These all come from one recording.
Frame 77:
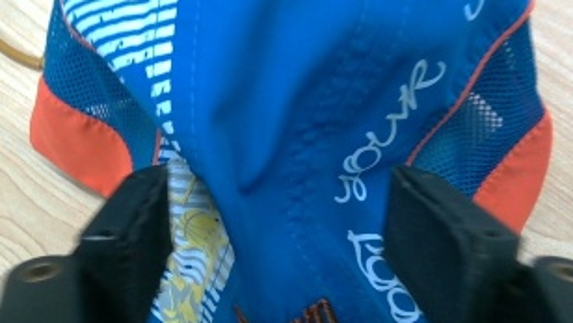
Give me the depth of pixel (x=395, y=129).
4.3 in.
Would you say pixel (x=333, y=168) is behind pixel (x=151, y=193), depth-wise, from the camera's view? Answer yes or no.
Yes.
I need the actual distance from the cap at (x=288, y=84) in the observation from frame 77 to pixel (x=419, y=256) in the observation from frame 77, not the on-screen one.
1.8 in.
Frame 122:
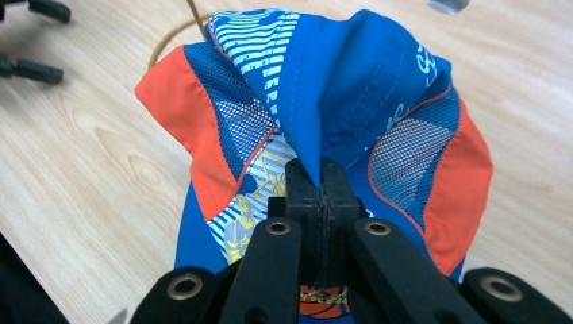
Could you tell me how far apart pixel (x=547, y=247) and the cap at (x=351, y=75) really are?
10.2 in.
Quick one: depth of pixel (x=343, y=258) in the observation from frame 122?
3.2 in.
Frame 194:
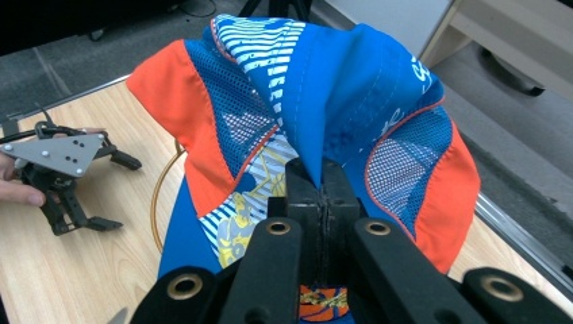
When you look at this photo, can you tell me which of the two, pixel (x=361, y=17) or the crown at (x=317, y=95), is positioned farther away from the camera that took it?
Pixel (x=361, y=17).
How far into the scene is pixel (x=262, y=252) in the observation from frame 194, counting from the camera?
2.4 in.
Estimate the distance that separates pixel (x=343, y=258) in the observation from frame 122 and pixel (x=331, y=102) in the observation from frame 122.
2.3 in.
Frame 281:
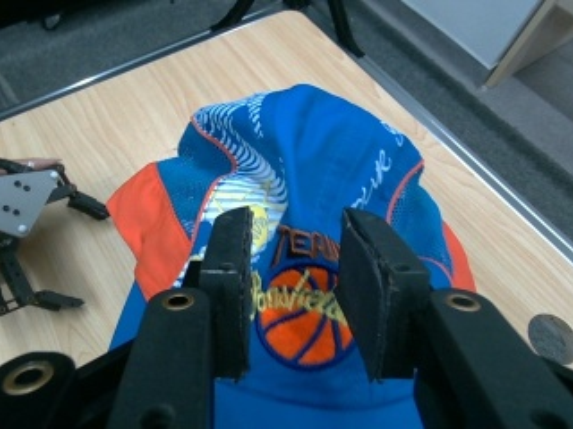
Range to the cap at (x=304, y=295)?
4.7 in.
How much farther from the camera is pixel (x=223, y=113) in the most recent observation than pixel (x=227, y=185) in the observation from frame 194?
1.5 in.
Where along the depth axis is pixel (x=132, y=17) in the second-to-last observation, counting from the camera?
62.0 in.
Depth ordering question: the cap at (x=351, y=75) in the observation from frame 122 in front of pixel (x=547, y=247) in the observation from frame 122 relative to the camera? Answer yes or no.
Yes.
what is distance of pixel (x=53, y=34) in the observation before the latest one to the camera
54.6 in.
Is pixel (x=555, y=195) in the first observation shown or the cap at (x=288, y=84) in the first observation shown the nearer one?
The cap at (x=288, y=84) in the first observation shown.
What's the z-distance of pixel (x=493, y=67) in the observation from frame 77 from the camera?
4.7 in.
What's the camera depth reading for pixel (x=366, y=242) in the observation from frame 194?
2.6 in.
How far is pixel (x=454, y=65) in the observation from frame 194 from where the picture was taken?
63.7 in.
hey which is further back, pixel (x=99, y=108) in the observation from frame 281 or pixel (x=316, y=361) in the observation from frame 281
Pixel (x=99, y=108) in the observation from frame 281.
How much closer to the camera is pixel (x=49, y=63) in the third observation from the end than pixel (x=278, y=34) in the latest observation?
8.8 in.
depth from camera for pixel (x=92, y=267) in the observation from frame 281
15.0 in.
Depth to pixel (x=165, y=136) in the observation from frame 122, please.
12.0 in.
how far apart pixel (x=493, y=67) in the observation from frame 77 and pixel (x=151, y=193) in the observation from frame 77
3.9 in.
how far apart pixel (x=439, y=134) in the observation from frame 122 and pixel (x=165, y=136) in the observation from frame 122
10.2 in.
